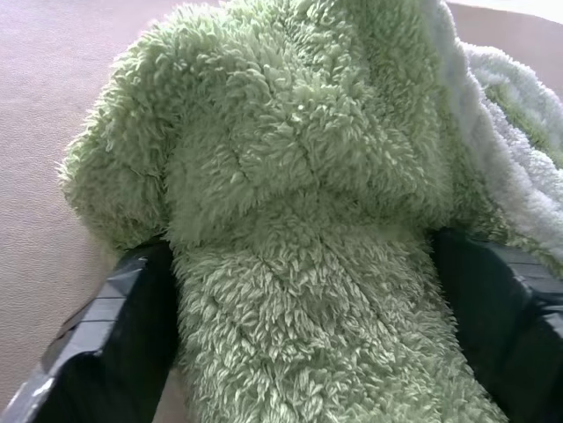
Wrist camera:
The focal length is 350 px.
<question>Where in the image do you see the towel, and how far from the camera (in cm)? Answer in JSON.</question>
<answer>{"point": [299, 176], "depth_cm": 7.4}</answer>
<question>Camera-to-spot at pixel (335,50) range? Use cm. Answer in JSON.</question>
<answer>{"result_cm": 7.5}</answer>
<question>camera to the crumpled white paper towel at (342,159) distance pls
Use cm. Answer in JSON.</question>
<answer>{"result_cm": null}</answer>
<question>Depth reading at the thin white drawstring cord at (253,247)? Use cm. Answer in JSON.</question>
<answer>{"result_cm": null}</answer>
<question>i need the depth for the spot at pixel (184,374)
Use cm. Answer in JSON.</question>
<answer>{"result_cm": 6.9}</answer>
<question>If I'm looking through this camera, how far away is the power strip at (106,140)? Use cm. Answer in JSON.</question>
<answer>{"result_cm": null}</answer>
